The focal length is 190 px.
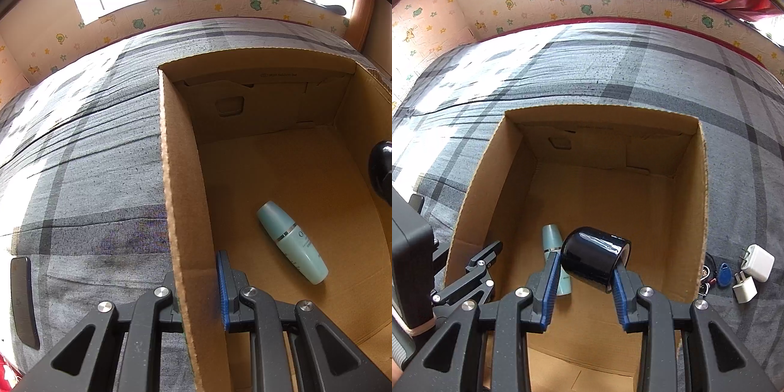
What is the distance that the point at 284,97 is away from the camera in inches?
6.51

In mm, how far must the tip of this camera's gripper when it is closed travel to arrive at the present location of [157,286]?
67

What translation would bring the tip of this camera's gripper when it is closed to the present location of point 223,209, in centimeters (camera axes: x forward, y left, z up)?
(5.3, -2.2, 3.1)

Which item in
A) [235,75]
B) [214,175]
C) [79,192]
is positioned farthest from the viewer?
[79,192]

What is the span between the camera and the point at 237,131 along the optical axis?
0.205 metres

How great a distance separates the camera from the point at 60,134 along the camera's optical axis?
318mm

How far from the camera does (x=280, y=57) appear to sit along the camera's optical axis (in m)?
0.121

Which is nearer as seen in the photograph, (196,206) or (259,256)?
(196,206)

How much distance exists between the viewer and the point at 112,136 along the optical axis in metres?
0.270

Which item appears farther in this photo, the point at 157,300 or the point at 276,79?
the point at 276,79

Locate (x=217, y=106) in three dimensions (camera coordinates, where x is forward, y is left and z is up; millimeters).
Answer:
(173, -21, 91)

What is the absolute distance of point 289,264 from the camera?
14.6cm

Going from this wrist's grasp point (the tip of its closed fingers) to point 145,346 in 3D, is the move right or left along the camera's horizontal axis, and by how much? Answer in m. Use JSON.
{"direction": "left", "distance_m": 0.023}

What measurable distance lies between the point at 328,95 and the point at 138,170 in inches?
10.09

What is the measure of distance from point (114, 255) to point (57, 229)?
4.53 inches

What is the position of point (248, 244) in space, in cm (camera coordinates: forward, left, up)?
(16.2, -4.8, -4.4)

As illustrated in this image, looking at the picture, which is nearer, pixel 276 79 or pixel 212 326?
pixel 212 326

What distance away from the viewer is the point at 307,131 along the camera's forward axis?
202 millimetres

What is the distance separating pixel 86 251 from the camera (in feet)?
0.613

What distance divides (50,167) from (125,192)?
209 millimetres

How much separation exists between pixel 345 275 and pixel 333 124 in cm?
20.0

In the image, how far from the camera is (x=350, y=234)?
0.143 m

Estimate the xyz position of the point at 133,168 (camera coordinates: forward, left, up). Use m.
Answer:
(0.229, 0.081, 0.037)

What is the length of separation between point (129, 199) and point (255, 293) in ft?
0.576

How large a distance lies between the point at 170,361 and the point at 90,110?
1.494 ft

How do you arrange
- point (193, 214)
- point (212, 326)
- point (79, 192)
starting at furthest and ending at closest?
point (79, 192) > point (193, 214) > point (212, 326)

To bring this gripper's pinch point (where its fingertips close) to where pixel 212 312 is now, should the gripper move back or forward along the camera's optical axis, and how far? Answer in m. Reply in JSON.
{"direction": "back", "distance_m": 0.053}
